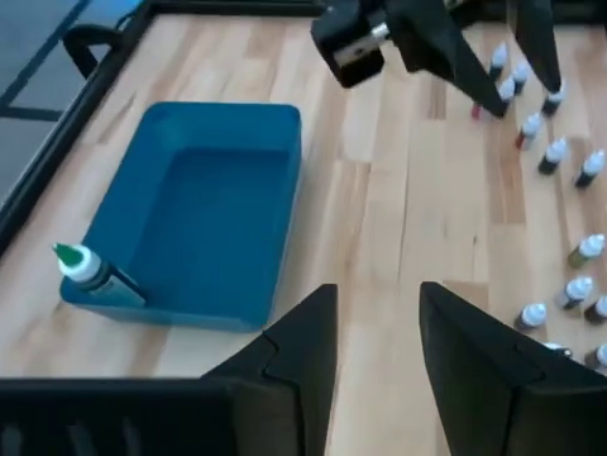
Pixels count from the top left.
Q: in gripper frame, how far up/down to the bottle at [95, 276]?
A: You'd move 4.0 in down.
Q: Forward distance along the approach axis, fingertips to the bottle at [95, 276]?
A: 8.8 in along the approach axis.
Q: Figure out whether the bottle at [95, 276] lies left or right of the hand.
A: The bottle at [95, 276]? left.
